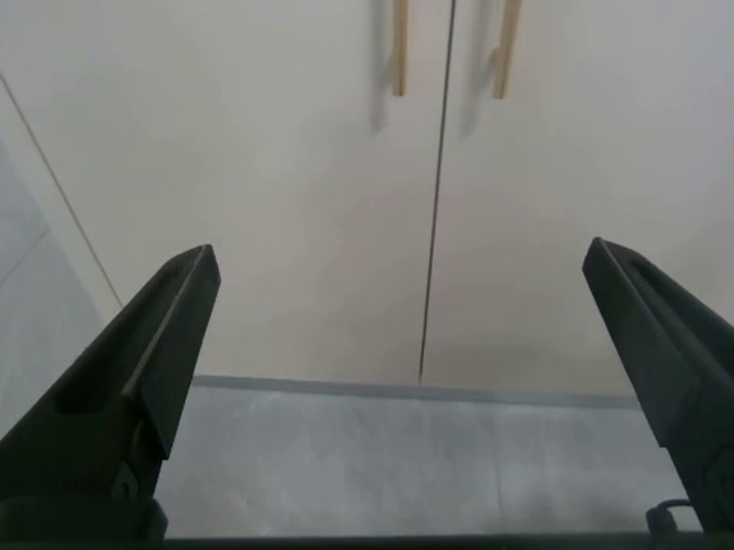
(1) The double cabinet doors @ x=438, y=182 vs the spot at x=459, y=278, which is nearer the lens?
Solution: The double cabinet doors @ x=438, y=182 is in front.
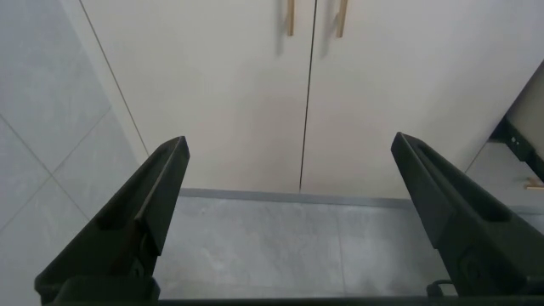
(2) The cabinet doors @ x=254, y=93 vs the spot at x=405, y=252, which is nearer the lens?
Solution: The cabinet doors @ x=254, y=93 is in front.
